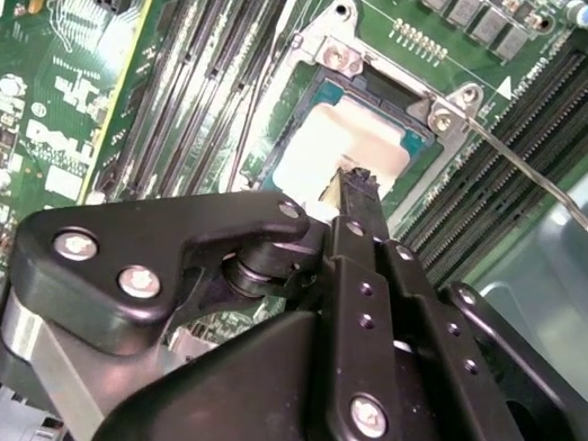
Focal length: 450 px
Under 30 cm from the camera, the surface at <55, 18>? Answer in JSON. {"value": true}
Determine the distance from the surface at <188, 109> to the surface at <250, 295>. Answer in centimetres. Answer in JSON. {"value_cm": 8.8}
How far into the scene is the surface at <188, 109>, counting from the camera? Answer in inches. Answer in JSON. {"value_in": 6.7}
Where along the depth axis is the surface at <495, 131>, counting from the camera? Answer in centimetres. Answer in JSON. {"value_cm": 16.8}
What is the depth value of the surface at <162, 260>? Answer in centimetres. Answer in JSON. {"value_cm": 7.8}
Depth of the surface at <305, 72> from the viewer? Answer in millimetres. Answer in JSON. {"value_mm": 161}
